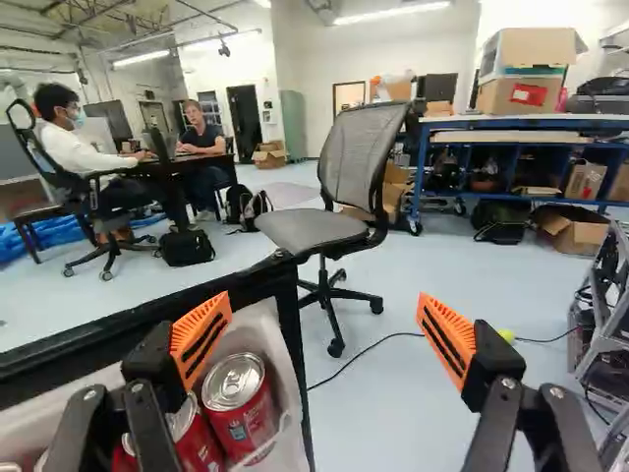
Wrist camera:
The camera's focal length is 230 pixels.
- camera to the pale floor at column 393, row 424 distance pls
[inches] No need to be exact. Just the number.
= 32
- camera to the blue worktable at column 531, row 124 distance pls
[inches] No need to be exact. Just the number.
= 63
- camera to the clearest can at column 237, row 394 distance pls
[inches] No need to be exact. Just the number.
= 8
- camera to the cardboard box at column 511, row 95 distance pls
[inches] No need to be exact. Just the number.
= 62
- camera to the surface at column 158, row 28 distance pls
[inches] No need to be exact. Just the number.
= 221
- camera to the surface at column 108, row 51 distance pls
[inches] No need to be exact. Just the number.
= 212
